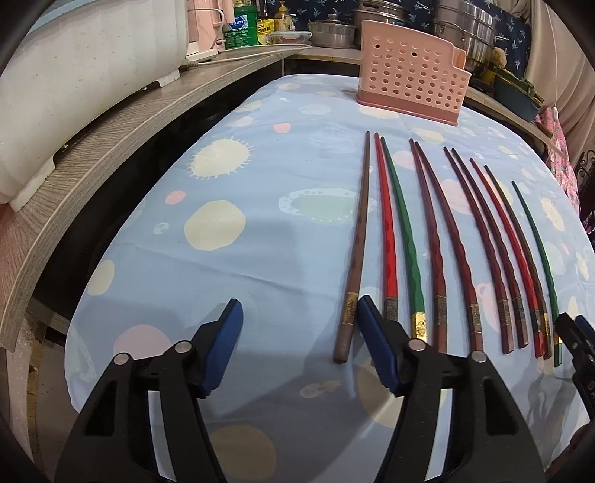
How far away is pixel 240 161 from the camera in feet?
0.681

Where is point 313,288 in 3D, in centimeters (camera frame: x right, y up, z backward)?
(0.9, -2.8, -13.1)

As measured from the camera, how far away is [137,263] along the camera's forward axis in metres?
0.141

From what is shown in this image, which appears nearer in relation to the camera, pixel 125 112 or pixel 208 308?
pixel 208 308

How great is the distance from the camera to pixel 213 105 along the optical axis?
41.0 centimetres

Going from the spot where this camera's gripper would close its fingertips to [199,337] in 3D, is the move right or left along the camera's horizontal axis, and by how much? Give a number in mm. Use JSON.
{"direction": "left", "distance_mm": 40}

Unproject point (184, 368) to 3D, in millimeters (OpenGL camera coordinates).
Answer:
(-39, -43, -62)

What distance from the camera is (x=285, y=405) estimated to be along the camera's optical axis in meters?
0.092

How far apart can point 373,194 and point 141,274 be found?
191 mm

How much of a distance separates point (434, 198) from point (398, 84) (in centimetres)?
22.5

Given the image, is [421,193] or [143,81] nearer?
[421,193]

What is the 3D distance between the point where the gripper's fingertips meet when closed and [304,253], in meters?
0.031

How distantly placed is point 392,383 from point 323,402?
48 millimetres

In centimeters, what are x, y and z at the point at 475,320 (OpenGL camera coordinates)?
(11.3, -5.1, -10.7)

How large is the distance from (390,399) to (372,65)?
15.21 inches

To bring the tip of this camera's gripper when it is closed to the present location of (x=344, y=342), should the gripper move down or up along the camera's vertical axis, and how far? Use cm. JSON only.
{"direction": "down", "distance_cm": 1.8}

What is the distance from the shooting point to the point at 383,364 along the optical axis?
0.248ft

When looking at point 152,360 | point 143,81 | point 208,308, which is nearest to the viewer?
point 152,360

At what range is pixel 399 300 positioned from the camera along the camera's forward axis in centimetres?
12.4

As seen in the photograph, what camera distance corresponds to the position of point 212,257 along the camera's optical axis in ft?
0.474

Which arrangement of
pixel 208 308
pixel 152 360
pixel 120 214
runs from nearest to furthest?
pixel 152 360
pixel 208 308
pixel 120 214

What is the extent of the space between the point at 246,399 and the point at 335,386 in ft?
0.150

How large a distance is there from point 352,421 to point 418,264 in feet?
0.348

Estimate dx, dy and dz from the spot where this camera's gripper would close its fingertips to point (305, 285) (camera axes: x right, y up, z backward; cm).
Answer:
(0.4, 0.9, -0.2)

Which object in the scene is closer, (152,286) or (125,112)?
(152,286)

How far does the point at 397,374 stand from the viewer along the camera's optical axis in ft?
0.207

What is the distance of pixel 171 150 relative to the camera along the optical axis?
484 mm
